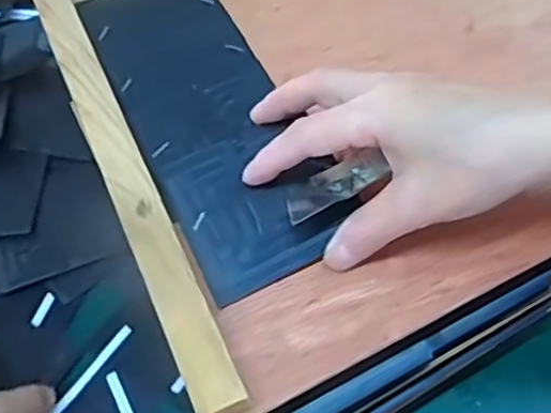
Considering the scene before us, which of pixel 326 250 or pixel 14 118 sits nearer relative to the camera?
pixel 326 250

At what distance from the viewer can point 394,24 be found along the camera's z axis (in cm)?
37.6

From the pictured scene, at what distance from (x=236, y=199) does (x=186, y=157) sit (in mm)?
39

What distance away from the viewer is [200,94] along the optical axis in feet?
1.162

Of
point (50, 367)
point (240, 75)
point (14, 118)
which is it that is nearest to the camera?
point (240, 75)

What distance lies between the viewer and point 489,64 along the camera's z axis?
351mm

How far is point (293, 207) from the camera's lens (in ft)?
0.914

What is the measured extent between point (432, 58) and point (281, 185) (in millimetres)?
129

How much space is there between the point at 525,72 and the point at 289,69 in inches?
5.50

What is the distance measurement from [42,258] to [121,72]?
142mm

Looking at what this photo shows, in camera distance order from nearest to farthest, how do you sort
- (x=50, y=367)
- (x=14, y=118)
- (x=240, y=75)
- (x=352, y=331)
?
(x=352, y=331) < (x=240, y=75) < (x=50, y=367) < (x=14, y=118)

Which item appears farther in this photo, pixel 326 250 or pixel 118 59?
pixel 118 59

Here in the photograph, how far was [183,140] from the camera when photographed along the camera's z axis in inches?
13.18

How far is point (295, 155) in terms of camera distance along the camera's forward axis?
0.282m

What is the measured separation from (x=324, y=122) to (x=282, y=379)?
0.108 m

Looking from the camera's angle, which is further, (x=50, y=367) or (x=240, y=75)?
(x=50, y=367)

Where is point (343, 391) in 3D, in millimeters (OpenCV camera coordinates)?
(33, 83, 290)

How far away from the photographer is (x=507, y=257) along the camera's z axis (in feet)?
0.936

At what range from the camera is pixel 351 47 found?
369 millimetres

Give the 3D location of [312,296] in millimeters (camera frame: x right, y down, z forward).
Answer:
(18, 39, 283)

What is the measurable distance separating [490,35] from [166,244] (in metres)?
0.230

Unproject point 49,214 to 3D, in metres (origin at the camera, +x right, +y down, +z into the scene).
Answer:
(-0.145, 0.004, 0.452)

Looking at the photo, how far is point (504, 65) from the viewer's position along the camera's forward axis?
0.349 m
